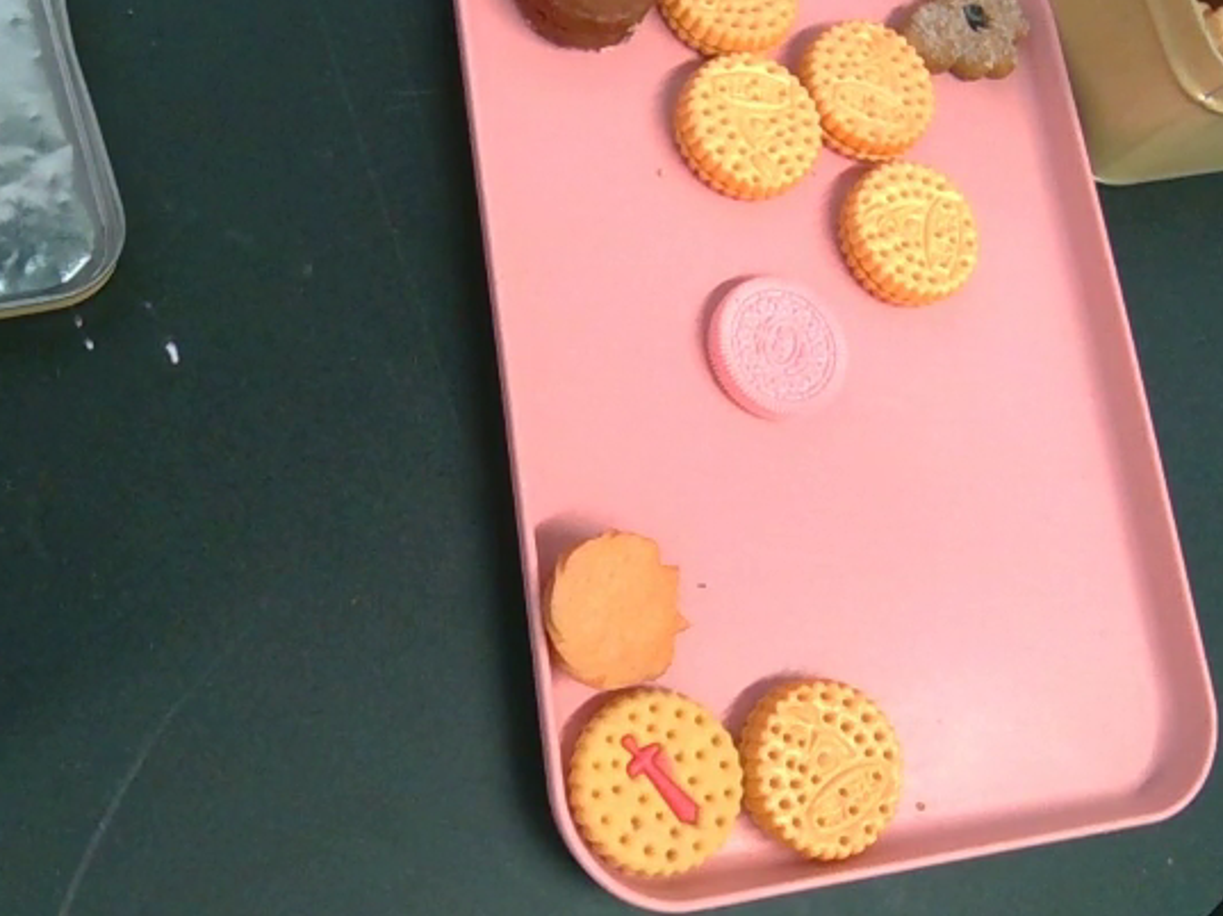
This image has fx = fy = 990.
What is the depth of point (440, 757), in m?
0.256
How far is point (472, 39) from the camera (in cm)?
29.4
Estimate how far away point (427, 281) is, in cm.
27.9
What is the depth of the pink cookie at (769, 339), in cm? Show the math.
Physical size ≈ 4.2 cm
Edges: (741, 282), (803, 406)
Apparent size = √((803 - 741)² + (406 - 282)²) = 139 px
Distance = focal length × physical size / apparent size = 990 × 4.2 / 139 = 29.9 cm
